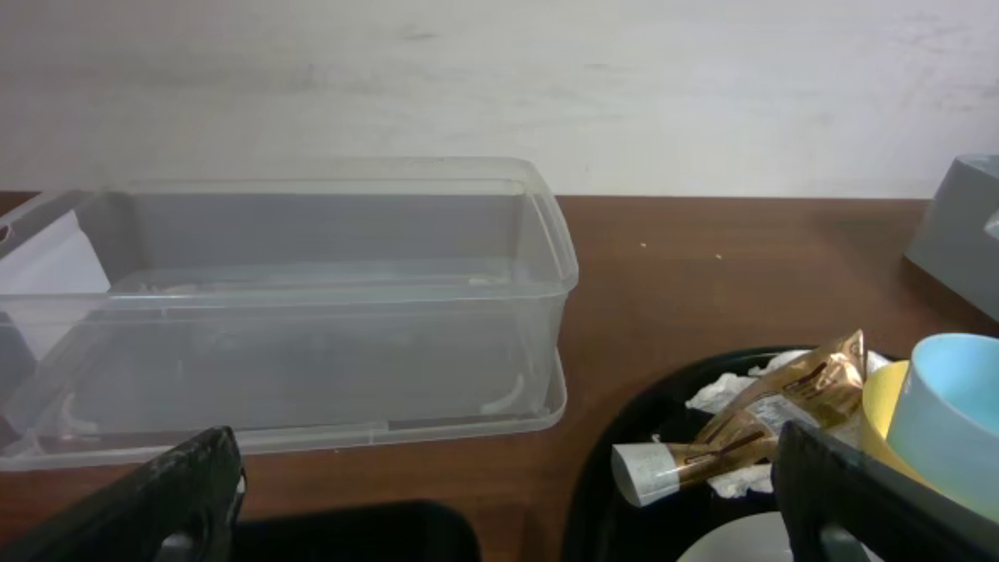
What's the depth to the light-blue cup at [969, 429]?
22 centimeters.

Should you shift left or right to be lined up with the light-blue cup at [969, 429]?
Right.

